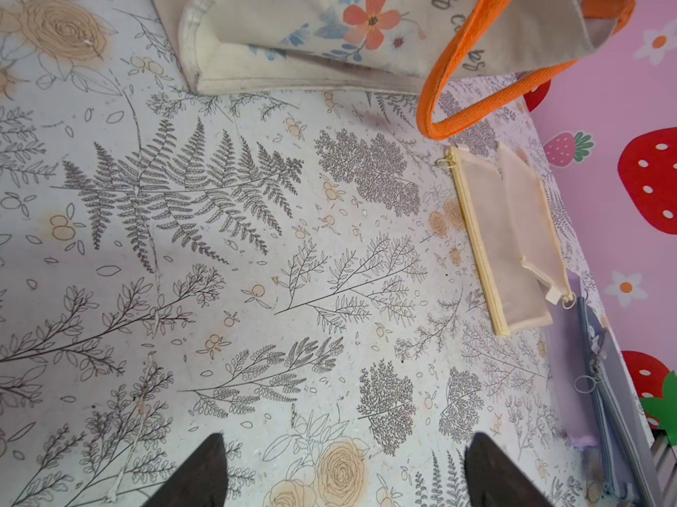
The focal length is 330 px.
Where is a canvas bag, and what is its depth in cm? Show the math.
Position in the image: (375, 20)
Edges: (172, 44), (602, 44)
Size in pixels = 602 - 172 = 430 px
Real size ≈ 29.8 cm
Depth = focal length · real size / size in pixels = 330 · 29.8 / 430 = 22.9 cm
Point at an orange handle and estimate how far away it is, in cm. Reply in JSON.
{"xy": [605, 4], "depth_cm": 24.9}
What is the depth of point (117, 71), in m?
0.21
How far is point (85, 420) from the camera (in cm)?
15.7
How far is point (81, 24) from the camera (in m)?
0.21
